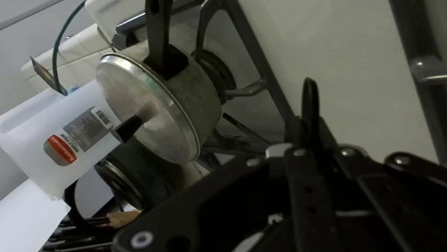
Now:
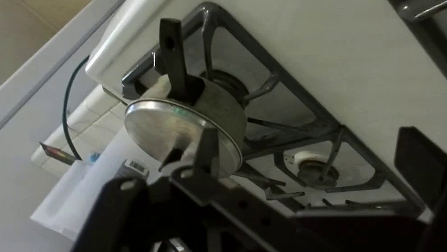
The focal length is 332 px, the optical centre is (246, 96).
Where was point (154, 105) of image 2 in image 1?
[127, 65]
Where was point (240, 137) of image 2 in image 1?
[207, 130]
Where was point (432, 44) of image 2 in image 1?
[434, 114]
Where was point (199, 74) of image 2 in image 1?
[191, 50]
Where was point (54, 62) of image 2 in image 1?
out of view
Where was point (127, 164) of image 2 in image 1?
[94, 112]
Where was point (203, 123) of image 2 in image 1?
[171, 102]
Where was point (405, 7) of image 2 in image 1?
[419, 63]
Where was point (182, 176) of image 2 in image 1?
on the gripper
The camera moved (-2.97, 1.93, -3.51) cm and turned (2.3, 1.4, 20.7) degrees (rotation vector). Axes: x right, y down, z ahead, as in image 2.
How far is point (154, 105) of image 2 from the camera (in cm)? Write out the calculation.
Same point in image 1: (127, 65)
Lens distortion: small
Corrected for the turn = (127, 65) rotated by (-2.3, -1.4, -20.7) degrees = (117, 124)
Disparity in x = 117 − 154 = -37 px
Pixels from centre = 117 − 246 = -129 px
Depth = (focal length × move right − pixels from centre × move ahead) ÷ disparity = (332 × (-2.97) − (-129) × (-3.51)) ÷ (-37) = (-986.04 − 452.79) ÷ (-37) = -1438.83 ÷ (-37) = 38.9 cm
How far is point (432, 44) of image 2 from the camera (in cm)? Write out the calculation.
Same point in image 1: (434, 114)
Lens distortion: small
Corrected for the turn = (434, 114) rotated by (-2.3, -1.4, -20.7) degrees = (420, 61)
Disparity in y = 61 − 44 = 17 px
Pixels from centre = 61 − 96 = -35 px
Depth = (focal length × move down − pixels from centre × move ahead) ÷ disparity = (332 × 1.93 − (-35) × (-3.51)) ÷ 17 = (640.76 − 122.85) ÷ 17 = 517.91 ÷ 17 = 30.5 cm
